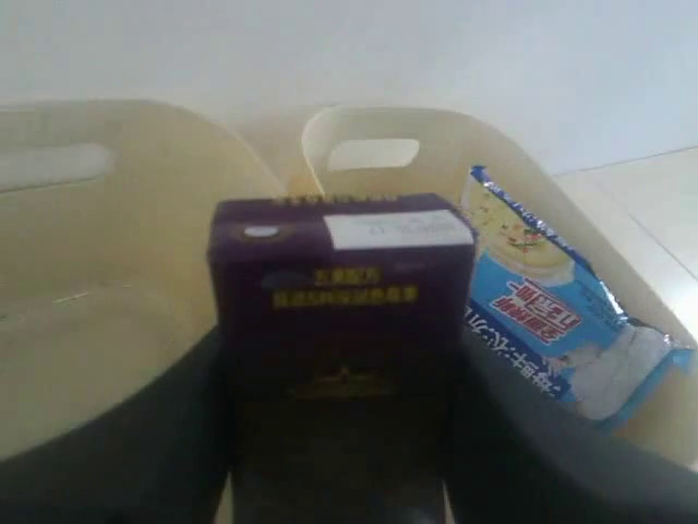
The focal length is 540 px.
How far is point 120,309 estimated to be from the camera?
35.4 cm

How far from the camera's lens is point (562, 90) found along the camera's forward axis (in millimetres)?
560

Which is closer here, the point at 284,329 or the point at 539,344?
the point at 284,329

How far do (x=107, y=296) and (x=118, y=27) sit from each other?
0.571 feet

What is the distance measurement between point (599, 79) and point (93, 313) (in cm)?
53.9

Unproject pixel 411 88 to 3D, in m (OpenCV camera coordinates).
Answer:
(0.051, -0.117, 0.425)

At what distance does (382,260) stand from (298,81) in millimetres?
287

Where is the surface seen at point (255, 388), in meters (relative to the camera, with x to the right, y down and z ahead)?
(-0.017, 0.028, 0.100)

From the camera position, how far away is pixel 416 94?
431mm

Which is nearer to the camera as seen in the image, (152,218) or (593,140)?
(152,218)

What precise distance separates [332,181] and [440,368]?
0.297 m

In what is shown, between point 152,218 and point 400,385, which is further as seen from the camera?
point 152,218

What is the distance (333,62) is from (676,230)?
56.5 cm

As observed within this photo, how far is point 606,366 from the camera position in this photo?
30.0 cm

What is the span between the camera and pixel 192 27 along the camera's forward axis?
0.285 m

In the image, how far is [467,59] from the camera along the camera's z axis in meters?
0.437

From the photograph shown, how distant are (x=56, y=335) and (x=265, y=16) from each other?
0.741 feet

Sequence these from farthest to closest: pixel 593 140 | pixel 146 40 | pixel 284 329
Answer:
pixel 593 140, pixel 146 40, pixel 284 329

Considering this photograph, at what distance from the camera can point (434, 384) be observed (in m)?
0.105

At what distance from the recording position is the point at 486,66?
458mm

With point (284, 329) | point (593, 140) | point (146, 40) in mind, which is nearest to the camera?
point (284, 329)

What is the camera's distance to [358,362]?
10.0cm

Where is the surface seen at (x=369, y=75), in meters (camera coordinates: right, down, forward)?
(0.016, -0.117, 0.389)
